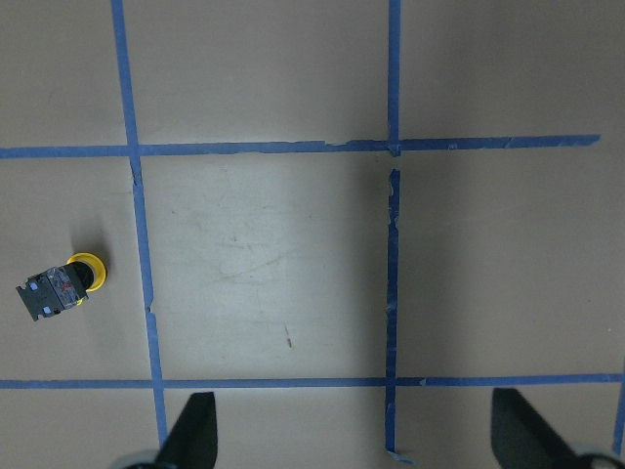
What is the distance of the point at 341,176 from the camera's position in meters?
0.420

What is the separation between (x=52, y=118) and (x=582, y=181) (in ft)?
1.609

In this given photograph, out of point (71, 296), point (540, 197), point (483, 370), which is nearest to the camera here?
point (71, 296)

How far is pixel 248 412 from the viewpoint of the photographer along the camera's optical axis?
476 millimetres

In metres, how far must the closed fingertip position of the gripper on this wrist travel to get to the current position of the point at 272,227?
0.285

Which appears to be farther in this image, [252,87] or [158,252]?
[158,252]

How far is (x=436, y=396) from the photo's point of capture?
46.9 centimetres

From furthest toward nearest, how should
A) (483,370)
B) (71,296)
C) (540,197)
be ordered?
(483,370), (540,197), (71,296)

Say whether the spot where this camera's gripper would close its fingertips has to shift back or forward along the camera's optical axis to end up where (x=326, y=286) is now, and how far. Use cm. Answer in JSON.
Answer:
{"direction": "forward", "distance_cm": 28.4}

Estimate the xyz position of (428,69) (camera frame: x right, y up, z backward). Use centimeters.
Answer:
(9.9, 14.7, -39.9)

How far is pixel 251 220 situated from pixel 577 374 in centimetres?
36.5

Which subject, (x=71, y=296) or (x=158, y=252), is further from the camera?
(x=158, y=252)

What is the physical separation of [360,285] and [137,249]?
0.220 m

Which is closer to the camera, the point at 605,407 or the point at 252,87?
the point at 252,87

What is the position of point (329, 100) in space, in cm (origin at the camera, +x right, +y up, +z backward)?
(1.3, 12.2, -40.6)

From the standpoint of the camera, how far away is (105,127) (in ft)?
1.357

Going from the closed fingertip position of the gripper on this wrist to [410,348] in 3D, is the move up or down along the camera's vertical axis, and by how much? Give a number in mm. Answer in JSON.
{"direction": "down", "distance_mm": 55}

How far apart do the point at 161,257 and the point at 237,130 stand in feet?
0.471

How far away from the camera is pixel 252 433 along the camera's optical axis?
0.481 metres

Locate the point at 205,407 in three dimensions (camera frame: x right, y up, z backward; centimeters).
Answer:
(-3.2, -5.1, -13.4)

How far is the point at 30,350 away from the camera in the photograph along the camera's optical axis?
46.4 cm

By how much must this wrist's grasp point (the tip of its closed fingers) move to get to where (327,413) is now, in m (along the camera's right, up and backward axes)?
(0.001, -0.128, -0.315)

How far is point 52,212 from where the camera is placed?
43.2 cm

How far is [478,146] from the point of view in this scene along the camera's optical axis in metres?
0.413

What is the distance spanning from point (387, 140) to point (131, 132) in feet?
0.767

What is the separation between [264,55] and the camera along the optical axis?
39.8 centimetres

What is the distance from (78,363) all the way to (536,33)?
539 millimetres
